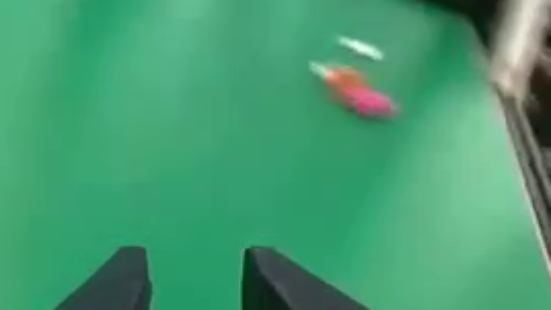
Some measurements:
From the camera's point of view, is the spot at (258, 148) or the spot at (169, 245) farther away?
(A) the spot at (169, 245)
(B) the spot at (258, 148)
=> (B) the spot at (258, 148)
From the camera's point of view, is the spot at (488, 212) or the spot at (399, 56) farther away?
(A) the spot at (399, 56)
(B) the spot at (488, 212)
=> (A) the spot at (399, 56)
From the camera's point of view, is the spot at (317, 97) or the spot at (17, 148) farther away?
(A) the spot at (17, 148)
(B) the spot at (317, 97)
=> (B) the spot at (317, 97)
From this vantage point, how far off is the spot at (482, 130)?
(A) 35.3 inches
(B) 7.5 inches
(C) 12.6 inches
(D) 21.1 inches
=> (D) 21.1 inches
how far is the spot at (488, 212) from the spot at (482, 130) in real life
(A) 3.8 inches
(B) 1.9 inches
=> (A) 3.8 inches
